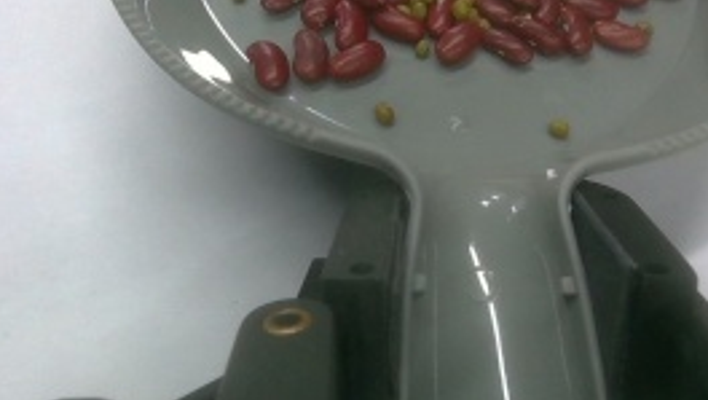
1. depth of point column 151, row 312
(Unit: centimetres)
Around 12.9 centimetres.
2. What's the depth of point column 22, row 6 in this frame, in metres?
I'd say 0.190 metres.
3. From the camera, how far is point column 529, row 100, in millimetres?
Maybe 137 millimetres.
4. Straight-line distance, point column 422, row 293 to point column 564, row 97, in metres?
The distance is about 0.074 metres.
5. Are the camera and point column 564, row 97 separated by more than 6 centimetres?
Yes.
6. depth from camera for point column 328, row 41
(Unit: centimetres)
Close to 15.6 centimetres.
